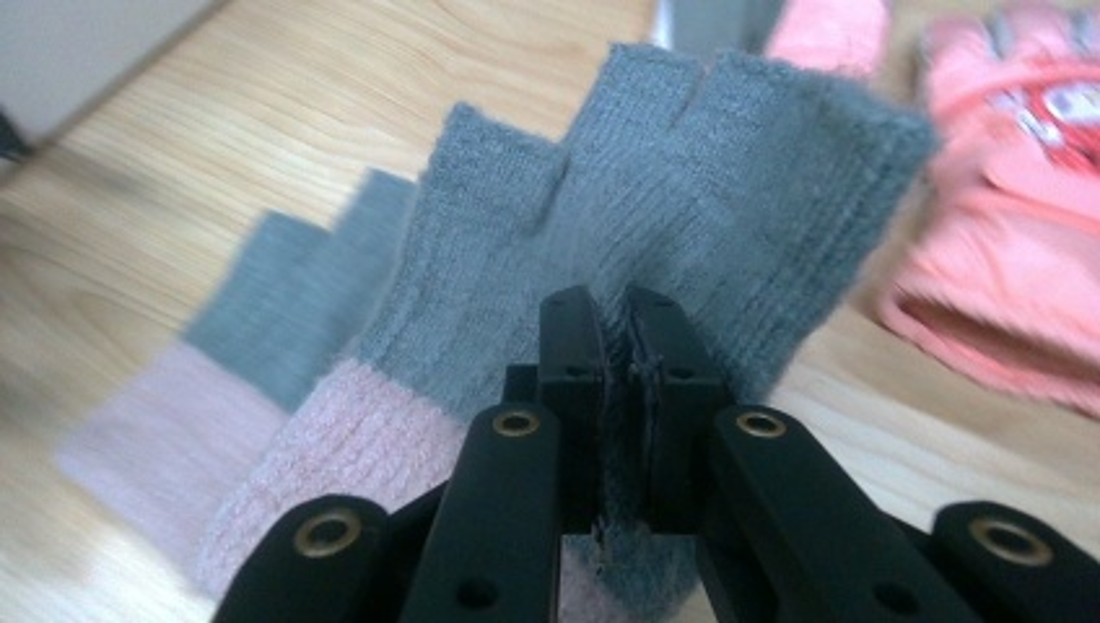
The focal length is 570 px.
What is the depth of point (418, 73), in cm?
28.3
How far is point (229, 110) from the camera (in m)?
0.274
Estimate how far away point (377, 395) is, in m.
0.167
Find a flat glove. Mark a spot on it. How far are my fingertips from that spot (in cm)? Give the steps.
Where the fingertips would meet: pixel (593, 343), depth ≈ 11.2 cm
Flat glove: pixel (195, 377), depth ≈ 20.9 cm
Ahead = object depth - fingertip depth = 20.9 - 11.2 = 9.7 cm
Right of the fingertips ≈ -14.1 cm
Down from the fingertips ≈ 1.8 cm
Distance = √(ahead² + right² + down²) = √(9.7² + (-14.1)² + 1.8²) = 17.2 cm
